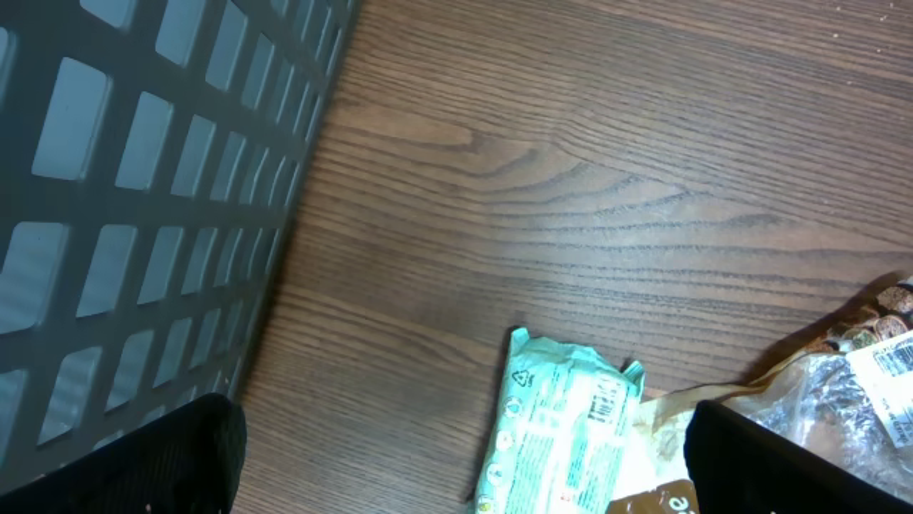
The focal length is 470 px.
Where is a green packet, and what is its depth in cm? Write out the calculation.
Location: (568, 400)
Endpoints: (497, 420), (623, 450)
Size in pixels = √((623 − 497)² + (450 − 420)²) = 130 px
Actual size ≈ 7.1 cm
Depth = focal length × actual size / size in pixels = 470 × 7.1 / 130 = 25.7 cm
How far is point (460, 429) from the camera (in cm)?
28.7
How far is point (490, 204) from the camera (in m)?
0.282
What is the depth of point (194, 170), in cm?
15.6
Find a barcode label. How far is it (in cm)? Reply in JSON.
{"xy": [889, 356], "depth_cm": 23.4}
